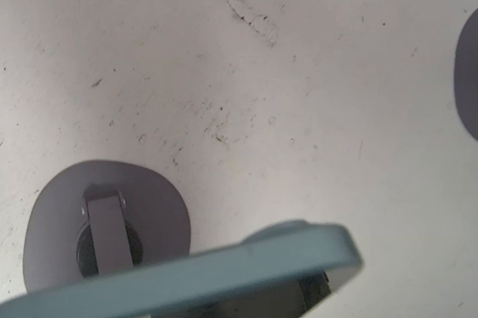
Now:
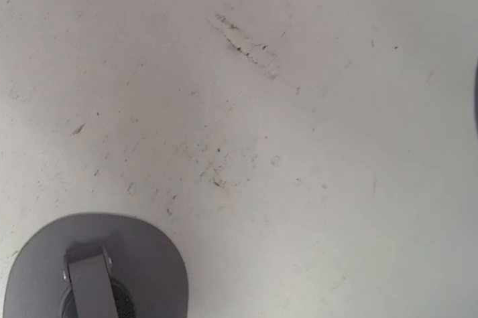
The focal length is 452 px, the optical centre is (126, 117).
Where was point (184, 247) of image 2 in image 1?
[187, 195]
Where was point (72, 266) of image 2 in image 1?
[91, 203]
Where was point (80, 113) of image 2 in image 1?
[98, 69]
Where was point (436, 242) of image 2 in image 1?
[415, 203]
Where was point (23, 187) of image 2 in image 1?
[46, 132]
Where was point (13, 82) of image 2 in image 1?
[39, 38]
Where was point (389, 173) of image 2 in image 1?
[374, 137]
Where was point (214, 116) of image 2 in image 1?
[219, 77]
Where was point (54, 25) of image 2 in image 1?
out of view
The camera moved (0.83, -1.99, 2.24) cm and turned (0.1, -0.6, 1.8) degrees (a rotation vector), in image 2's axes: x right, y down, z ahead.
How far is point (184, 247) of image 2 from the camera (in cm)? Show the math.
In image 1: (187, 195)
Lens distortion: small, but non-square pixels can throw off triangulation
Depth ≈ 20.8 cm
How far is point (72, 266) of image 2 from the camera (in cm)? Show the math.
In image 1: (91, 203)
Lens distortion: small, but non-square pixels can throw off triangulation
Depth ≈ 18.8 cm
